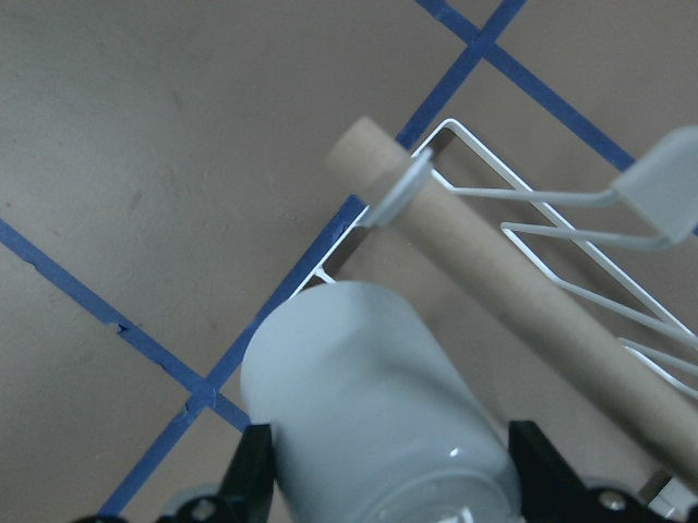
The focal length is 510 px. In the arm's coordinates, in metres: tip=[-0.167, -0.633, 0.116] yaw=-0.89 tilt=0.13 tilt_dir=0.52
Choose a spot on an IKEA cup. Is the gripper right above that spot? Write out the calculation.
IKEA cup: at (371, 403)
Spot straight below the gripper: (388, 443)
Error right in the image: about -0.006 m
Error up in the image: about 0.019 m
Image right, in the arm's axes = (cos(yaw), sin(yaw)) = (cos(-0.89), sin(-0.89)) = (0.629, -0.777)
Image up, in the arm's axes = (-sin(yaw), cos(yaw)) = (0.777, 0.629)
Move = error right * image right + error up * image up = -0.006 * (0.629, -0.777) + 0.019 * (0.777, 0.629) = (0.011, 0.017) m
New position = tip + move = (-0.167, -0.633) + (0.011, 0.017) = (-0.156, -0.616) m
Distance to move = sqrt(0.011^2 + 0.017^2) = 0.02025 m
Lined up (within 0.02 m)? 0.02025 >= 0.02, so no
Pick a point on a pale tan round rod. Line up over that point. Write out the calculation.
Pale tan round rod: at (514, 282)
Spot straight below the gripper: (388, 443)
Error right in the image: about 0.020 m
Error up in the image: about 0.052 m
Image right, in the arm's axes = (cos(yaw), sin(yaw)) = (cos(-0.89), sin(-0.89)) = (0.629, -0.777)
Image up, in the arm's axes = (-sin(yaw), cos(yaw)) = (0.777, 0.629)
Move = error right * image right + error up * image up = 0.020 * (0.629, -0.777) + 0.052 * (0.777, 0.629) = (0.053, 0.017) m
New position = tip + move = (-0.167, -0.633) + (0.053, 0.017) = (-0.114, -0.616) m
Distance to move = sqrt(0.053^2 + 0.017^2) = 0.056 m
Already lined up (within 0.02 m)? 0.056 >= 0.02, so no
